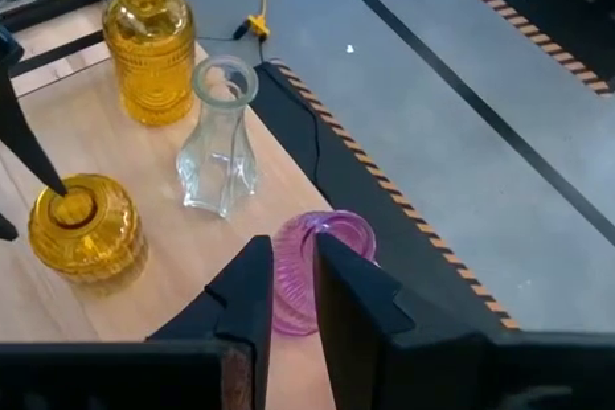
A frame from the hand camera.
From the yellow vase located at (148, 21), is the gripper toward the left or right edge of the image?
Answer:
right
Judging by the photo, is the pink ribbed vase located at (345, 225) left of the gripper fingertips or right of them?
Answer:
right
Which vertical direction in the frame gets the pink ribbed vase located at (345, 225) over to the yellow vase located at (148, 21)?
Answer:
up
